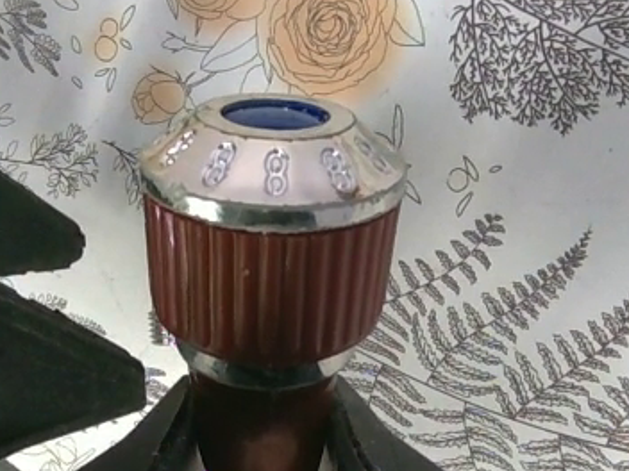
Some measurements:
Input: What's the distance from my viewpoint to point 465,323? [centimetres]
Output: Roughly 18.9 cm.
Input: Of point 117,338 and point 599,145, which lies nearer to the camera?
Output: Point 599,145 is nearer.
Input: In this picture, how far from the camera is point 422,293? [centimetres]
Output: 19.3 cm or so.
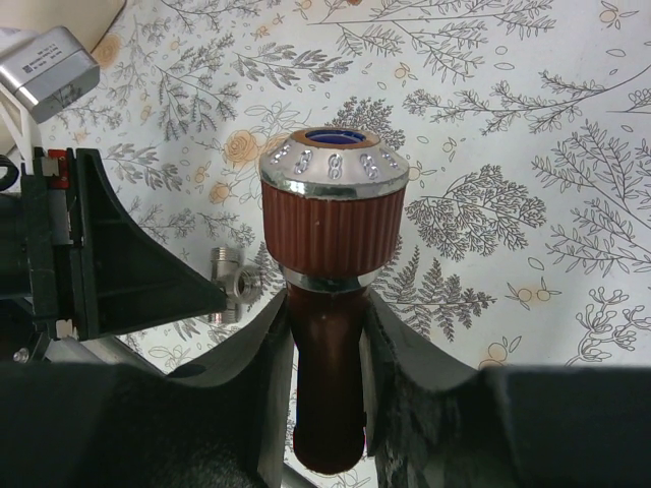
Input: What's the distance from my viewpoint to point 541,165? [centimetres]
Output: Roughly 21.8 cm.
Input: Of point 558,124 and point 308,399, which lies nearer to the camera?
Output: Point 308,399 is nearer.
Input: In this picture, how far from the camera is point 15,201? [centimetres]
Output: 19.9 cm or so.
